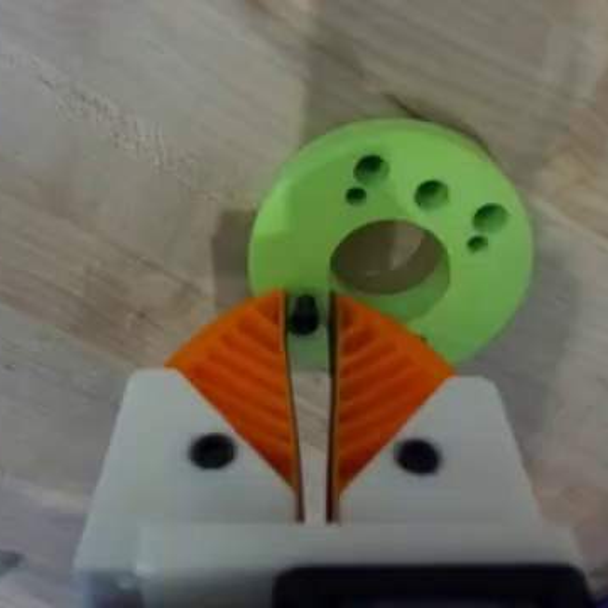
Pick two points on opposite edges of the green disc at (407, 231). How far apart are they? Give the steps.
Real size ≈ 8.4 cm
Opposite edges: (272, 185), (529, 273)
Size in pixels = √((529 - 272)² + (273 - 185)²) = 272 px
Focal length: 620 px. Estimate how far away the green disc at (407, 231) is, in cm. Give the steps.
Distance from the camera = focal length × real size / size in pixels = 620 × 8.4 / 272 = 19.1 cm
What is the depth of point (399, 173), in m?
0.176
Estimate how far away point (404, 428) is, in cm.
12.0
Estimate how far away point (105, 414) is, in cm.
25.6
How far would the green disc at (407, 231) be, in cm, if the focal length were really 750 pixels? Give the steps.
Distance from the camera = focal length × real size / size in pixels = 750 × 8.4 / 272 = 23.2 cm
